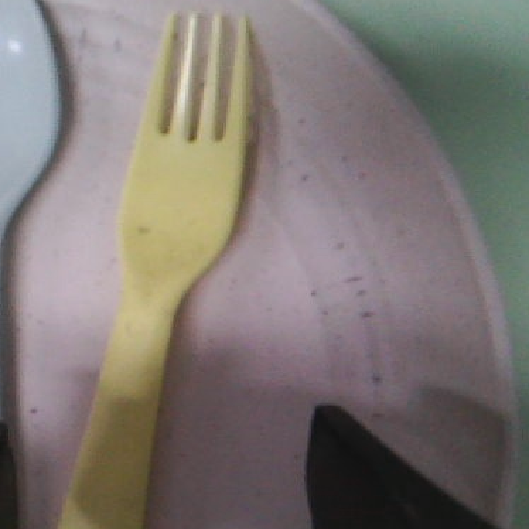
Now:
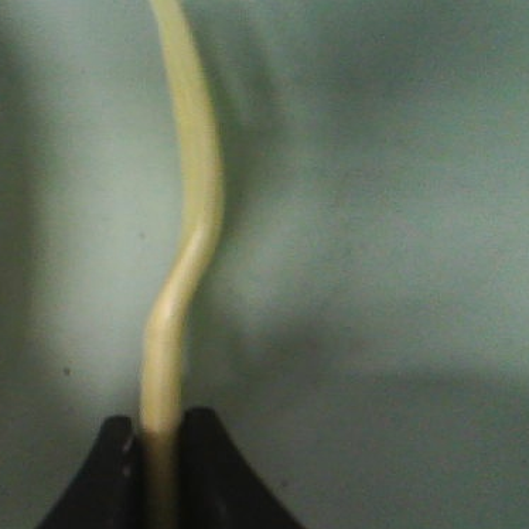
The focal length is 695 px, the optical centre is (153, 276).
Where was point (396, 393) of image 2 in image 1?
out of view
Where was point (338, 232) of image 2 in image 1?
out of view
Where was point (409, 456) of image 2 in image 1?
out of view
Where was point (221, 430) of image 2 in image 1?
on the gripper
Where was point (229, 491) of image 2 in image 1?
on the gripper
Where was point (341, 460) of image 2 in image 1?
out of view
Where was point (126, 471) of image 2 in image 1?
on the gripper
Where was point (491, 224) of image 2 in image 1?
out of view
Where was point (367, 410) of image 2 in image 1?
out of view
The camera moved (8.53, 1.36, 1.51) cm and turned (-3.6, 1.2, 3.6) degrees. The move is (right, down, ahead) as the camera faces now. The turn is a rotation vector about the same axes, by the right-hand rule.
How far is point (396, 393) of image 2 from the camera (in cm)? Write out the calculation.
Same point in image 1: out of view, so can't triangulate
Estimated depth ≈ 12.9 cm
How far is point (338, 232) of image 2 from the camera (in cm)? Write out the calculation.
Same point in image 1: out of view, so can't triangulate
Estimated depth ≈ 13.0 cm
